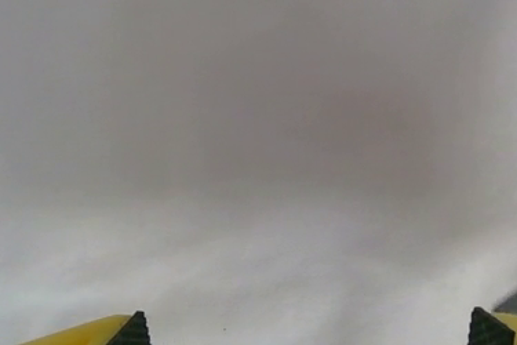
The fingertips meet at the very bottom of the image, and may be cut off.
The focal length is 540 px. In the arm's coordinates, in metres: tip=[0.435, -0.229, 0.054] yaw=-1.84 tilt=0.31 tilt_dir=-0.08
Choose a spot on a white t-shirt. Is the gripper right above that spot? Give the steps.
White t-shirt: at (270, 86)
Going straight down, the gripper lands at: (315, 273)
Offset right in the image: about -0.009 m
Offset up in the image: about 0.042 m
Image right, in the arm's axes = (cos(yaw), sin(yaw)) = (cos(-1.84), sin(-1.84)) = (-0.266, -0.964)
Image up, in the arm's axes = (-sin(yaw), cos(yaw)) = (0.964, -0.266)
Move = offset right * image right + offset up * image up = -0.009 * (-0.266, -0.964) + 0.042 * (0.964, -0.266) = (0.043, -0.002) m
Target = tip + move = (0.435, -0.229) + (0.043, -0.002) = (0.478, -0.231) m
Length of the move = sqrt(0.043^2 + (-0.002)^2) = 0.043 m
Lined up (within 0.02 m)? 0.043 >= 0.02, so no
